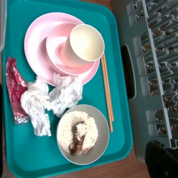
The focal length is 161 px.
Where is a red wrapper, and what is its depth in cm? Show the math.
Pixel: (14, 84)
Edge pixels: (14, 58), (20, 122)
Size in the image = √((20 - 14)² + (122 - 58)²) = 64 px
Physical size ≈ 13.0 cm
Depth = focal length · physical size / size in the image = 161 · 13.0 / 64 = 32.7 cm
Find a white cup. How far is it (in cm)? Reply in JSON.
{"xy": [87, 42], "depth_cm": 32.5}
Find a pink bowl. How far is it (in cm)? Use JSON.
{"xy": [57, 47], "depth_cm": 37.8}
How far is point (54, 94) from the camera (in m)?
0.341
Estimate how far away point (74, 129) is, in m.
0.348
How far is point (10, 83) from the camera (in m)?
0.312
